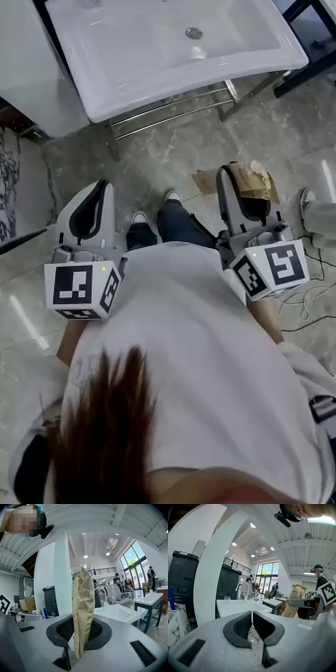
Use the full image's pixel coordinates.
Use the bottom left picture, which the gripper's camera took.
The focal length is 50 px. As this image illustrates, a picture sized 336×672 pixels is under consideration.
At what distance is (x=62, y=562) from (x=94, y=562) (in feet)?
20.48

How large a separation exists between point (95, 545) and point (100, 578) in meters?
3.79

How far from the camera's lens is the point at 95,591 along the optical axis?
999mm

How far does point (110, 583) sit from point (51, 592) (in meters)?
6.84

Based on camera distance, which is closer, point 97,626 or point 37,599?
point 97,626

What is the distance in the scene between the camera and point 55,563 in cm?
65.9

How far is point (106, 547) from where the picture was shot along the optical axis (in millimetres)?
4230

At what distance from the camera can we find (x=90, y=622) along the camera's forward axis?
2.80 inches

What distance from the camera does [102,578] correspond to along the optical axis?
5.90m

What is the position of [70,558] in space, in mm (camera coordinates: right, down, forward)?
(-1623, -3764, 5561)

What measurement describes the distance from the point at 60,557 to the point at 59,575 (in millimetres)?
292

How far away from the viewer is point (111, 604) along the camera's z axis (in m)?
1.17

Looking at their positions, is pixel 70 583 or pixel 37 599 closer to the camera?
pixel 70 583

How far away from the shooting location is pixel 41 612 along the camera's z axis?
58.5 centimetres

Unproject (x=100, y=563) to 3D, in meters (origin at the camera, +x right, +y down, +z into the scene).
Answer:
(2.175, -3.191, 5.926)

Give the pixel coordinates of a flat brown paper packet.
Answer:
(83,609)

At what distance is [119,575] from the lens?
5.51 metres
